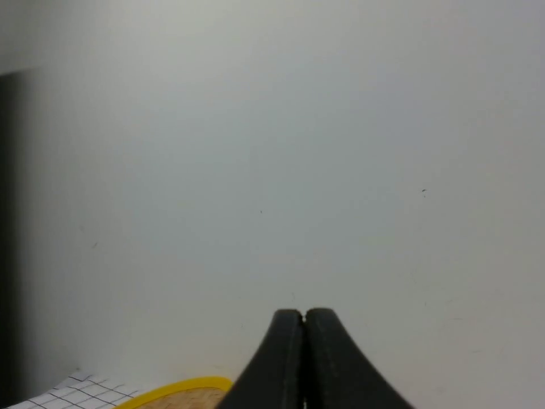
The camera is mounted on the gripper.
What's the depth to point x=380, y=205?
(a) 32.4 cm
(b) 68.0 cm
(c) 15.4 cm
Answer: b
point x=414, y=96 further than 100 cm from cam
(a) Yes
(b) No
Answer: b
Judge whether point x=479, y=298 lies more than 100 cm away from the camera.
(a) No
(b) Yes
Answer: a
